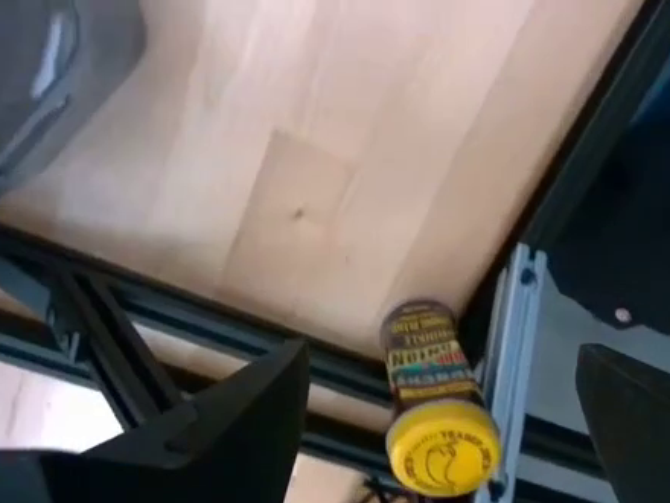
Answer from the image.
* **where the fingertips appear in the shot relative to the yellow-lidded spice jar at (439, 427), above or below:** Above.
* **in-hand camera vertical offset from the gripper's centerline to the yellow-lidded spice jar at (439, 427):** 7.2 centimeters down.
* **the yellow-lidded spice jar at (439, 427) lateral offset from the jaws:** 1.1 centimeters to the right.
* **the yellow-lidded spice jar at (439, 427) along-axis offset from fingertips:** 7.5 centimeters.
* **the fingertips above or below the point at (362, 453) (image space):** Above.
